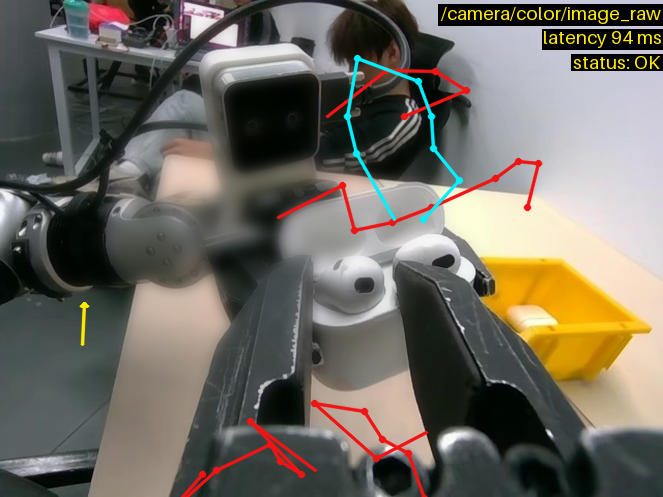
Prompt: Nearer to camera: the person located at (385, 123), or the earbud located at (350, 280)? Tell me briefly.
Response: The earbud is in front.

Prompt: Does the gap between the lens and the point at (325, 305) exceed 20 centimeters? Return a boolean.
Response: False

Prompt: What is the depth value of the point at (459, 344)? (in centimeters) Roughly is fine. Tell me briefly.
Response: Somewhere near 7 centimeters.

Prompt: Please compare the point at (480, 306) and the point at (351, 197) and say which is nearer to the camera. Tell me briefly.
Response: It's the point at (480, 306).

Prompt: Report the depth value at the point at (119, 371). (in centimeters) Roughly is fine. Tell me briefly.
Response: 30 centimeters.

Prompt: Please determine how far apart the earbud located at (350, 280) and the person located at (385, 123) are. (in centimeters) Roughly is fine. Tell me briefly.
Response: Straight line: 91 centimeters.

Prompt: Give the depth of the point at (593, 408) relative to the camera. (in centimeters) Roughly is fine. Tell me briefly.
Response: It's about 36 centimeters away.

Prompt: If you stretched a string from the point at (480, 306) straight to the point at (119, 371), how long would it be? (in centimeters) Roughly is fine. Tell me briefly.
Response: Straight line: 30 centimeters.

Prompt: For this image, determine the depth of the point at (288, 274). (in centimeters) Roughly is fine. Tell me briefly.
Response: Close to 8 centimeters.

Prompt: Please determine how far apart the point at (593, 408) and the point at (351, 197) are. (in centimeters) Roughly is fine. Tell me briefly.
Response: Close to 36 centimeters.

